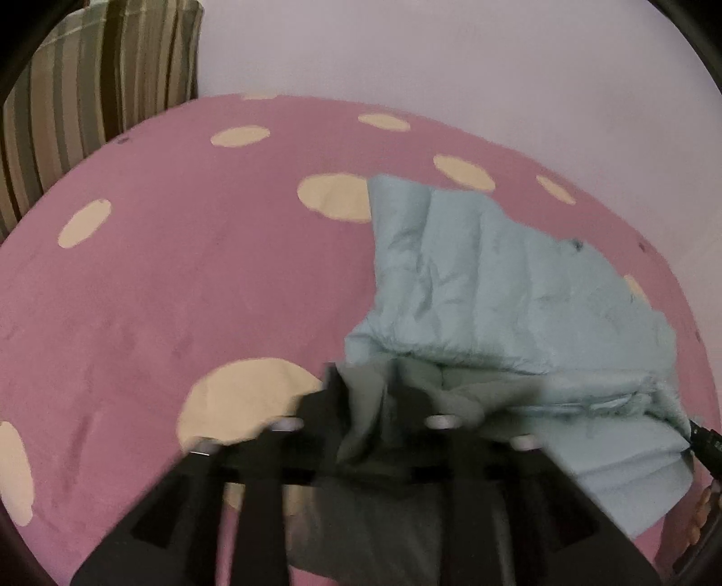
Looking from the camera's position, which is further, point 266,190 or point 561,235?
point 561,235

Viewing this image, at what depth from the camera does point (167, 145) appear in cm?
33.7

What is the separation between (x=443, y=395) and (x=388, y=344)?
4.6cm

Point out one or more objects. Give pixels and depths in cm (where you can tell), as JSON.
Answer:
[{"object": "plain pale wall", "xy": [451, 54]}, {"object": "pale blue quilted jacket", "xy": [497, 280], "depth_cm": 18.8}]

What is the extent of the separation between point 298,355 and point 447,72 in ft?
2.34

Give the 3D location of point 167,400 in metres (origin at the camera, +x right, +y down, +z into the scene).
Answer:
(-0.122, 0.060, 0.130)

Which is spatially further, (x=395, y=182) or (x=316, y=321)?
(x=395, y=182)

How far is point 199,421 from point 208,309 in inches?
3.20

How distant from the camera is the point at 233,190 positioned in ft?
0.87

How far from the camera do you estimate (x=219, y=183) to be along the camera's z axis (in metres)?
0.27

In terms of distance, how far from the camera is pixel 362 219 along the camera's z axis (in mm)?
266

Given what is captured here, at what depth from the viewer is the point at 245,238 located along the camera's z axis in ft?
0.73

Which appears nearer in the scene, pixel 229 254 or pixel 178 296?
pixel 178 296

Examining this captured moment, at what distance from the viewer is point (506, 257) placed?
0.20m

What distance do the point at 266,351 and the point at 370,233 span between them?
0.479 feet

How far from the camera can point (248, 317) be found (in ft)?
0.59

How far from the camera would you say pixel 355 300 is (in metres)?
0.20

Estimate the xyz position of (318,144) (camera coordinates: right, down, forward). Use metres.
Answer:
(-0.074, -0.241, 0.368)
